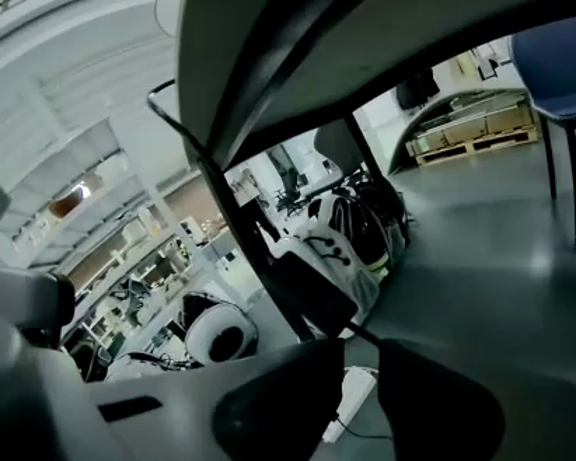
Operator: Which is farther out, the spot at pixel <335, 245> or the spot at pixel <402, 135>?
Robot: The spot at pixel <402, 135>.
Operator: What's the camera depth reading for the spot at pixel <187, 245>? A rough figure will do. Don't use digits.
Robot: One hundred thirty-four centimetres.
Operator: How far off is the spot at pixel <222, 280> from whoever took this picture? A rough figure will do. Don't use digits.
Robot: One hundred forty-three centimetres.
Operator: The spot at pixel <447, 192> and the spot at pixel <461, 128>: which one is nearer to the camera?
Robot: The spot at pixel <447, 192>.
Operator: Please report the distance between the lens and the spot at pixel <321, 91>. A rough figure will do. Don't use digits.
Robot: Forty-six centimetres.
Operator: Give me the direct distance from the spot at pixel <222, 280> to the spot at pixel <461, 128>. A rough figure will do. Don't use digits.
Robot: Two hundred twenty-four centimetres.
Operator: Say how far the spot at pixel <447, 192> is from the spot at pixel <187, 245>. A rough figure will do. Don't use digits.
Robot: One hundred sixty-nine centimetres.
